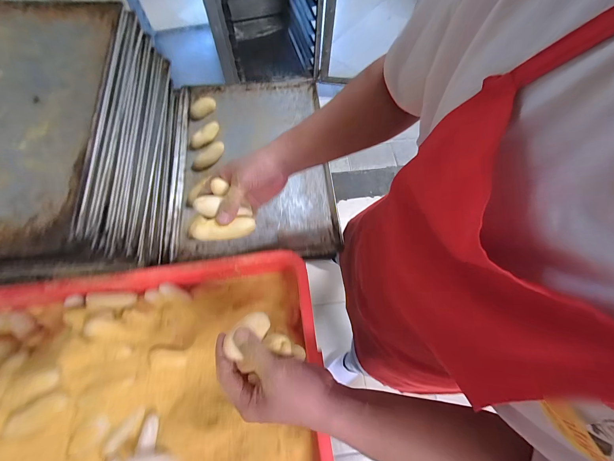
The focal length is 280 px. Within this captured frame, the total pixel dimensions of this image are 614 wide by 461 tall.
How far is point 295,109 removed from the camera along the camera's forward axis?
0.684 metres

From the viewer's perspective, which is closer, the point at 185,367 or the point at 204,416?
the point at 204,416

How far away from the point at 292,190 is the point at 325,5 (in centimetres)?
145.3

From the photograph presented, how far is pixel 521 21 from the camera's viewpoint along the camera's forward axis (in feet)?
0.533

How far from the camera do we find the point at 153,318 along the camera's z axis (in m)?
0.476

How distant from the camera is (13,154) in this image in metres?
0.364

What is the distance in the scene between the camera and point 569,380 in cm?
15.5

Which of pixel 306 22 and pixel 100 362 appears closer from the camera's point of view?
pixel 100 362

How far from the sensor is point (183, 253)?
0.529 meters

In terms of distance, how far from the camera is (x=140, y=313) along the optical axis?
478 millimetres

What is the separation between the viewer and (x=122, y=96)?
46.4 centimetres

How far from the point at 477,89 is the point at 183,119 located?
2.115 feet

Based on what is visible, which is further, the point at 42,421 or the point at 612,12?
the point at 42,421

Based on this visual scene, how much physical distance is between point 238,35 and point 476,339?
2.597m

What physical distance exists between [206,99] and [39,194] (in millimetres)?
424

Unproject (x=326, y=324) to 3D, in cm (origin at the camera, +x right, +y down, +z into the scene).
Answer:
(9.1, 44.5, 130.8)

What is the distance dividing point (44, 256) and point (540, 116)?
487mm

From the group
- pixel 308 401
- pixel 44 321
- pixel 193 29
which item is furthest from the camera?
pixel 193 29

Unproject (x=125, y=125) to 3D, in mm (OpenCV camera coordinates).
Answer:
(-298, -172, 453)

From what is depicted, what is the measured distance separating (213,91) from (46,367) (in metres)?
0.640

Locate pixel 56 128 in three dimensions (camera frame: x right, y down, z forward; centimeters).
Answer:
(-34.2, -14.0, 37.7)

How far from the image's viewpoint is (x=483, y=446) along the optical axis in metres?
0.263

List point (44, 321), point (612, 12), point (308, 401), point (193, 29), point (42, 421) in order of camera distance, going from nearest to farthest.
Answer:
point (612, 12) → point (308, 401) → point (42, 421) → point (44, 321) → point (193, 29)
